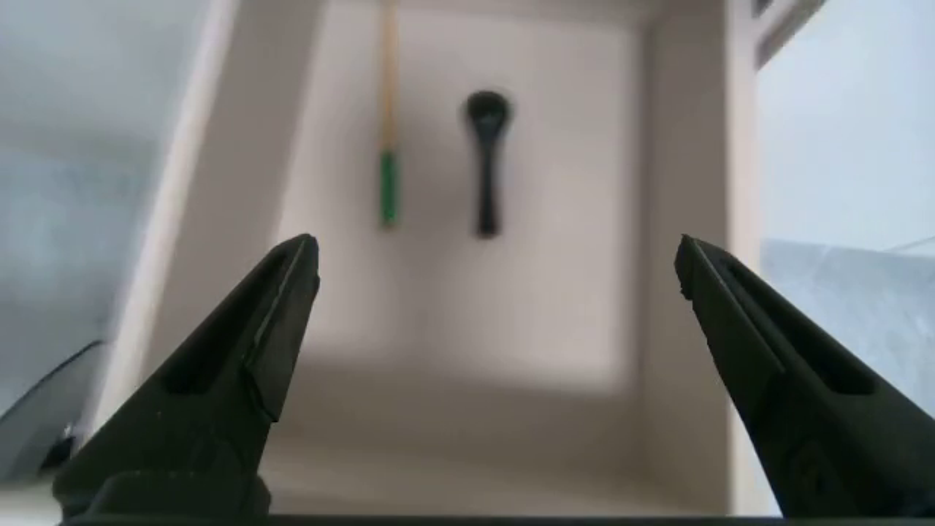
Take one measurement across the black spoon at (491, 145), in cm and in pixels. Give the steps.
Actual span: about 13.2 cm
Edge pixels: (485, 90), (500, 228)
Apparent span = sqrt((500 - 485)^2 + (228 - 90)^2) = 139 px
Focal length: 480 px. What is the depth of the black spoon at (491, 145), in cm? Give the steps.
Depth = focal length * actual span / apparent span = 480 * 13.2 / 139 = 45.6 cm
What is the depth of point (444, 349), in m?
0.417
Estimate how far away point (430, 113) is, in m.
0.454
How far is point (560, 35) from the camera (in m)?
0.465
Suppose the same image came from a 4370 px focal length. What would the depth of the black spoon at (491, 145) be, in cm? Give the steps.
Depth = focal length * actual span / apparent span = 4370 * 13.2 / 139 = 415.0 cm
